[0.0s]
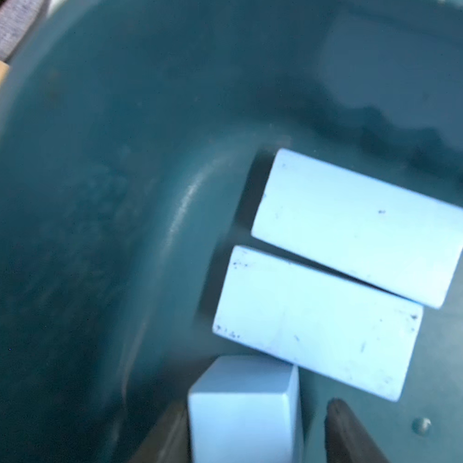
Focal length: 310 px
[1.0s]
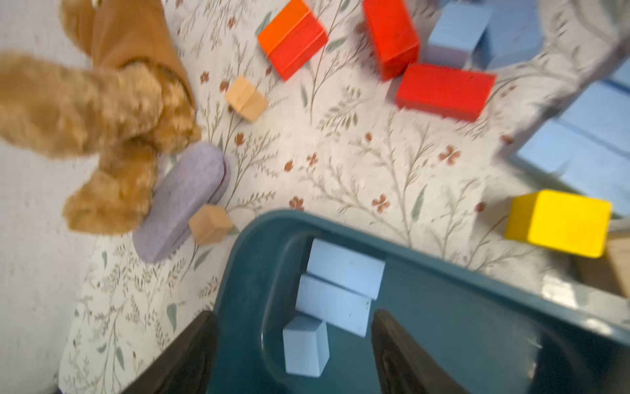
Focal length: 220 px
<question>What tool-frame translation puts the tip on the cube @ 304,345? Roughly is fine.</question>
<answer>In gripper coordinates, the offset from the fingertips to the cube @ 304,345 is 4 mm to the right, 82 mm down and 38 mm forward.</answer>
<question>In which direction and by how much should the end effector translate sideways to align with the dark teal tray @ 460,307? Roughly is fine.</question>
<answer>With respect to the gripper tips, the lateral displacement of the dark teal tray @ 460,307 is 114 mm to the right.</answer>
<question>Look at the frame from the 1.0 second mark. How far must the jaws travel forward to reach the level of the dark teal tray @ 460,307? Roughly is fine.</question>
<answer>The forward distance from the fingertips along the gripper's pointing direction to the dark teal tray @ 460,307 is 43 mm.</answer>
